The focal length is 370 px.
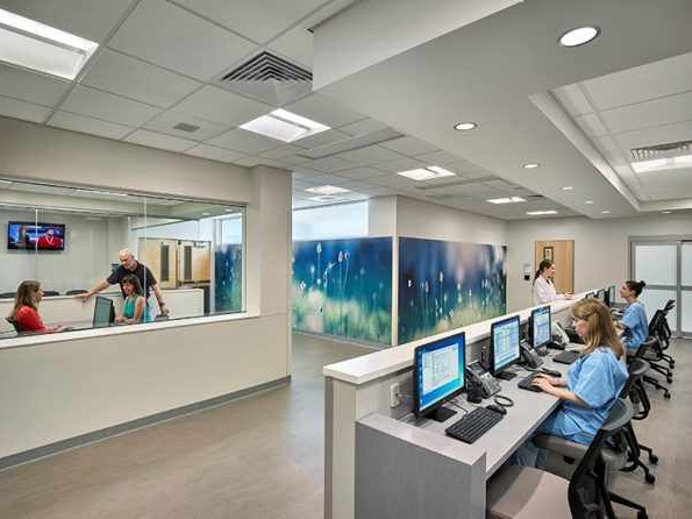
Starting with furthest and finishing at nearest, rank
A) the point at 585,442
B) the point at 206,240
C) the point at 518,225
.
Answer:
the point at 518,225 → the point at 206,240 → the point at 585,442

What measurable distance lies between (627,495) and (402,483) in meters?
2.11

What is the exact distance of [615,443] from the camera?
212cm

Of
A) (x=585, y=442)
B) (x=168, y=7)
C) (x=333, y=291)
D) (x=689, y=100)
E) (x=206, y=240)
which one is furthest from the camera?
(x=333, y=291)

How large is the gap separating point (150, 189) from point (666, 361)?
7.63 meters

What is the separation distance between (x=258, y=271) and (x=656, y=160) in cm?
492

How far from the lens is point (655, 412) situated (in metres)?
4.01

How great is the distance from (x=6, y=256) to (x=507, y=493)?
4268 millimetres

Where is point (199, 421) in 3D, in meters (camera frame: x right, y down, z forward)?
(-1.48, 1.63, 3.76)

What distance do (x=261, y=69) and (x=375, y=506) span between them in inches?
98.8

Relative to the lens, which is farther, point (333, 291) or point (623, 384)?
point (333, 291)

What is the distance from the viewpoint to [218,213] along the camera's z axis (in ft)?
15.7

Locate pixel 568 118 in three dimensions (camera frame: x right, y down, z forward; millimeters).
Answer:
(1811, -1151, 3040)

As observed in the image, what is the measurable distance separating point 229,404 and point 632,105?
474 centimetres

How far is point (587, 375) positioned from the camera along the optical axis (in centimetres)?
212

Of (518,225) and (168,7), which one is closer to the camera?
(168,7)

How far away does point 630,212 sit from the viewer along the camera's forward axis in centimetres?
747

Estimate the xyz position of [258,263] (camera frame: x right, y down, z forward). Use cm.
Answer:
(-107, 5, 460)

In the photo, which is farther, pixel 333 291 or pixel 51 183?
pixel 333 291

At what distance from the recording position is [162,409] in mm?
3780

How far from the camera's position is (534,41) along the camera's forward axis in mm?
1585

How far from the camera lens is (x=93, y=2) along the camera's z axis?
1737 millimetres

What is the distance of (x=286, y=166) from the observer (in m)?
4.68
